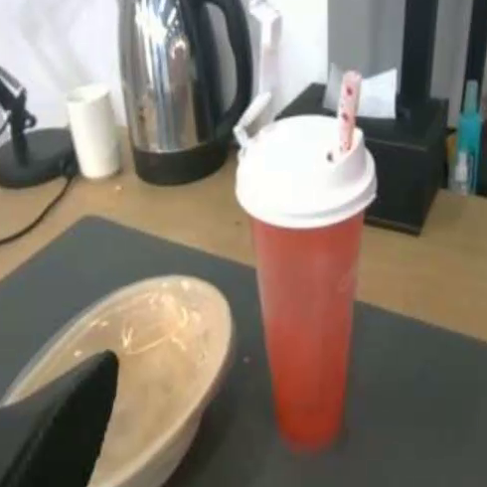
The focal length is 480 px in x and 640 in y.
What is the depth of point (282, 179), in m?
0.29
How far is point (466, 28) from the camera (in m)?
1.15
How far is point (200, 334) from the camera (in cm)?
42.4
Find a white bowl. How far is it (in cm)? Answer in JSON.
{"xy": [167, 327], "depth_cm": 44.1}
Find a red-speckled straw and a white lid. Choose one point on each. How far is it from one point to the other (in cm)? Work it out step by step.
Red-speckled straw: at (349, 126), depth ≈ 27.8 cm
White lid: at (289, 186), depth ≈ 28.5 cm
Gap in the image plane ≈ 4.2 cm
Depth gap = 28.5 - 27.8 = 0.7 cm
Straight-line distance = √(gap in the image plane² + depth gap²) = √(4.2² + 0.7²) = 4.3 cm
